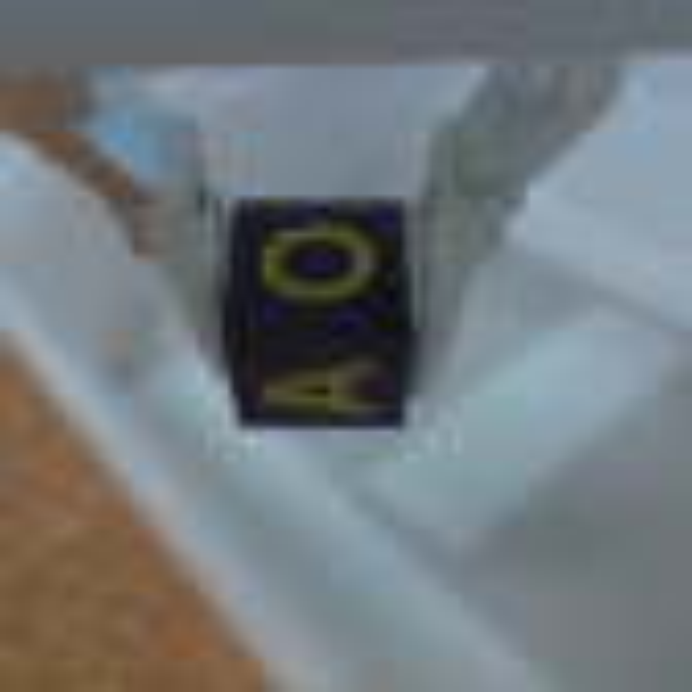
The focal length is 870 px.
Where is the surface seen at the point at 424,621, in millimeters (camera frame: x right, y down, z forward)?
(22, 86, 270)

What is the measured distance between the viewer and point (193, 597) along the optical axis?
29.9 cm

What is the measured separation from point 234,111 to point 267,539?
7.12 inches

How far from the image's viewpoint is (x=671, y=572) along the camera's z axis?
10.81 inches

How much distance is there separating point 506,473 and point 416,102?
189 mm

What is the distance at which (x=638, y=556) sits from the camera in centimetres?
28.0

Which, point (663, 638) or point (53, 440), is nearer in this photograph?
point (663, 638)

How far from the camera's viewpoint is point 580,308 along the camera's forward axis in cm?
36.7

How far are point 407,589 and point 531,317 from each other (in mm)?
138

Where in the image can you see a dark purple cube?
[325, 317]

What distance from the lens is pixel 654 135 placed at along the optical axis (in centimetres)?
38.2

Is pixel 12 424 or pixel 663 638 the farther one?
pixel 12 424

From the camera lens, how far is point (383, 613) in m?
0.274

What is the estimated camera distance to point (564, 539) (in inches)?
11.33

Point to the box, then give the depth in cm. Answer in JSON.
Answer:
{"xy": [498, 556], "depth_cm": 28.5}

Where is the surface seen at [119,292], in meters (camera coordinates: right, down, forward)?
(-0.098, -0.023, 0.364)

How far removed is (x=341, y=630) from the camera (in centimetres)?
27.0

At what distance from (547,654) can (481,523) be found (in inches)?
1.99
